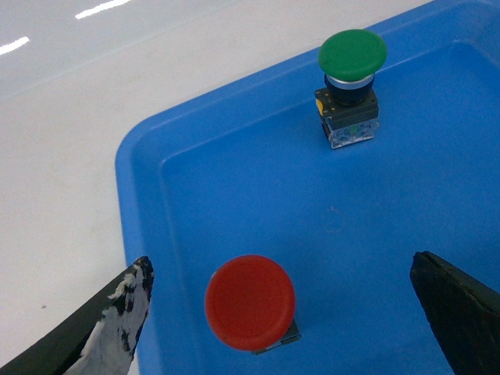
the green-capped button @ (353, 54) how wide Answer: around 3.7 centimetres
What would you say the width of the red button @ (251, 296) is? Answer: around 3.7 centimetres
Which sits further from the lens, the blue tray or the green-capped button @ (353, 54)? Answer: the blue tray
